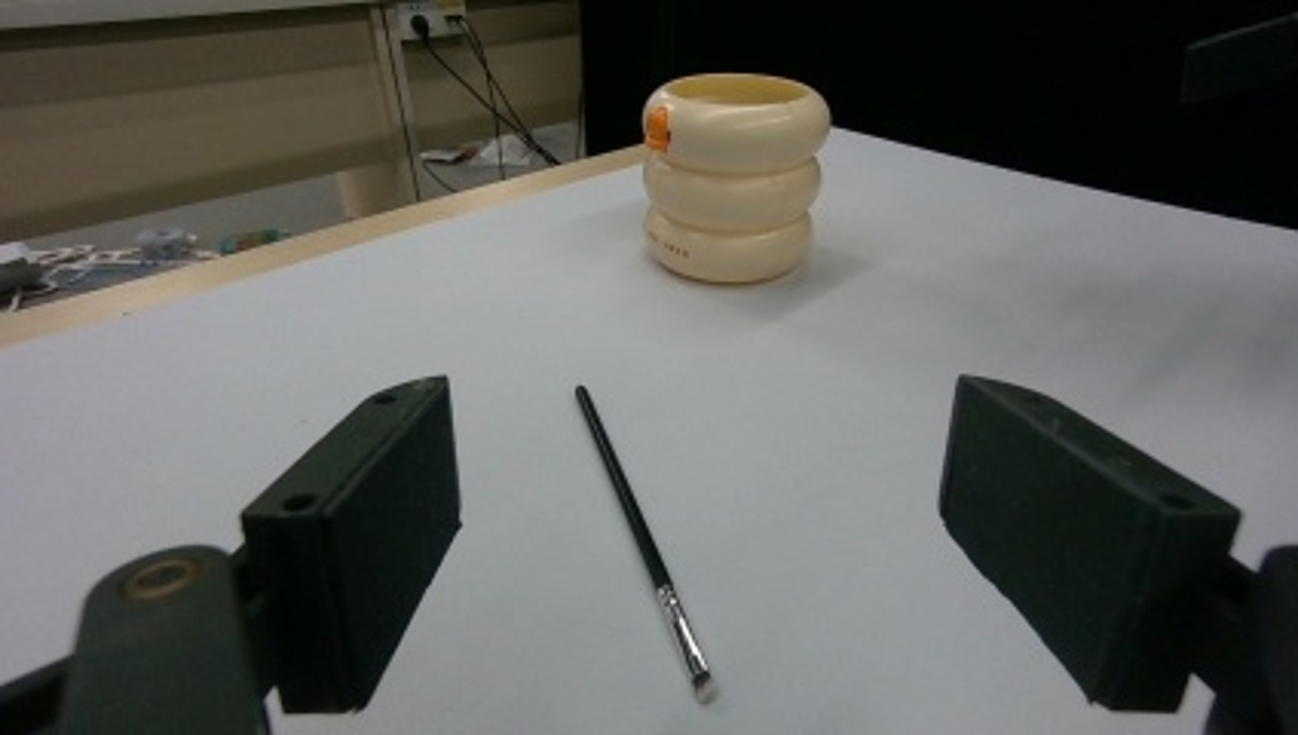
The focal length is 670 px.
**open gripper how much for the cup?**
The real-world width of the cup is close to 9.6 cm.

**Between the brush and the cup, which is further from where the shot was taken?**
Between the cup and the brush, the greater distance from the camera belongs to the cup.

